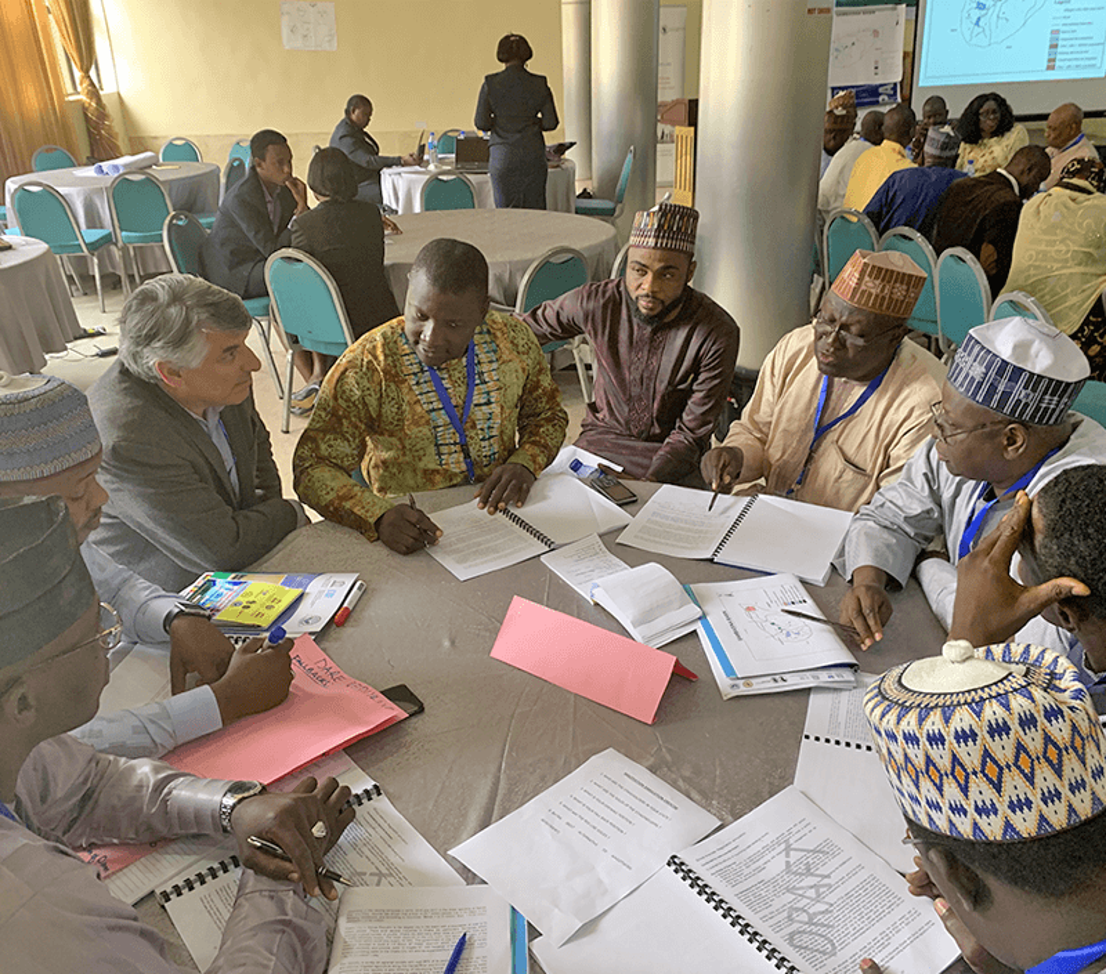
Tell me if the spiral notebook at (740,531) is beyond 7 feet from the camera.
yes
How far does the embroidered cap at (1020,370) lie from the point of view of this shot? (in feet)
7.2
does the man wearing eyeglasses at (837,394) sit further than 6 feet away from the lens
yes
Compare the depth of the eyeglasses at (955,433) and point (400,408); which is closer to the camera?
eyeglasses at (955,433)
